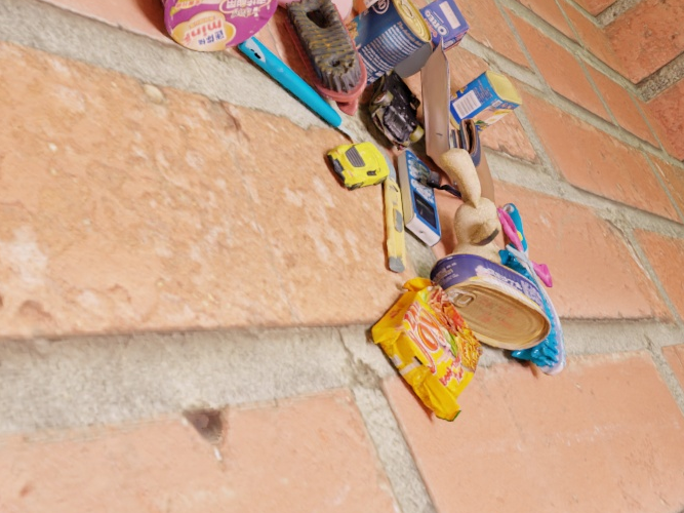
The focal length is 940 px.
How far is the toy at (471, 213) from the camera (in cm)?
107.2
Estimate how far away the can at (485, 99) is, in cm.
138.4
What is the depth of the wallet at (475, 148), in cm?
122.3
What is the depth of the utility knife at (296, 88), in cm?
99.1
